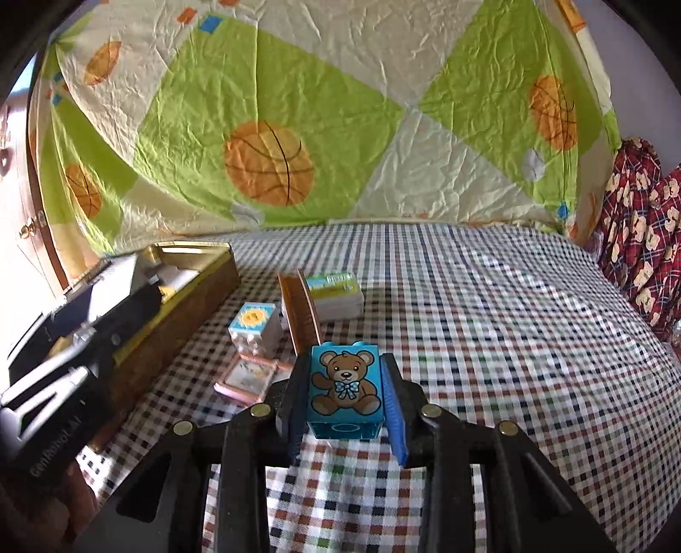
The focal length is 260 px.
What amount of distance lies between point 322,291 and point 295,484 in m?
0.172

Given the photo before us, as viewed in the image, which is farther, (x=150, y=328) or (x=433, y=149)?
(x=433, y=149)

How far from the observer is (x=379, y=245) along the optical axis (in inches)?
15.16

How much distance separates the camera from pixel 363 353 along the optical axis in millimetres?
114

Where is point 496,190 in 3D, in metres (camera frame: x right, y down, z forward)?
(0.277, -0.185, 0.388)

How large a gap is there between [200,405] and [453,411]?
19.0cm

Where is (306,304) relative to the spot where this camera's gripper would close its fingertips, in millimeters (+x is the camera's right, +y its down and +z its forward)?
(-32, -27, 89)

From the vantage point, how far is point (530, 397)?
0.154 m

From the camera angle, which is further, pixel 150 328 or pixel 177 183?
pixel 177 183

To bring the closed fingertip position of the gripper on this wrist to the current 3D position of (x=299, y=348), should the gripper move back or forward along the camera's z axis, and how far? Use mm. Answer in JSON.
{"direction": "forward", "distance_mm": 67}

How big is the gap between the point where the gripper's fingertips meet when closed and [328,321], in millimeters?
120

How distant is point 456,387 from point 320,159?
0.370 m

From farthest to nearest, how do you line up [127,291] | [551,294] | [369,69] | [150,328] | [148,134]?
[148,134] → [369,69] → [551,294] → [150,328] → [127,291]

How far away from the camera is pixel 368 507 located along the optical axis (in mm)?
110

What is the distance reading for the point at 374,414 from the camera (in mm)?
95

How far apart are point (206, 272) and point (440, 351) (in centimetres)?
24.5

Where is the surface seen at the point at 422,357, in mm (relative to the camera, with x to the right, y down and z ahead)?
(64, 53, 204)

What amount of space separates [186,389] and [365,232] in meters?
0.347

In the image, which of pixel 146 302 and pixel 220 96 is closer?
pixel 146 302

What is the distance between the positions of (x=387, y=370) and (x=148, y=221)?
0.590 meters

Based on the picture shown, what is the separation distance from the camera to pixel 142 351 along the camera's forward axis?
0.570ft

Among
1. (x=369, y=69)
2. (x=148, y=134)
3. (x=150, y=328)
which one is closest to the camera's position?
(x=150, y=328)

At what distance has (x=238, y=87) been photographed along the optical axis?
0.297m

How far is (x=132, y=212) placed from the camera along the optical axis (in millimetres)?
421

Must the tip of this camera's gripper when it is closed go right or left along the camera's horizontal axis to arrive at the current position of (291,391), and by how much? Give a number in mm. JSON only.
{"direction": "left", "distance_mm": 19}

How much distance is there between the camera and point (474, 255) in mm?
342

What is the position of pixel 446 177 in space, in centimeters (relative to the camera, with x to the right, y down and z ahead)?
(17.4, -19.5, 38.7)
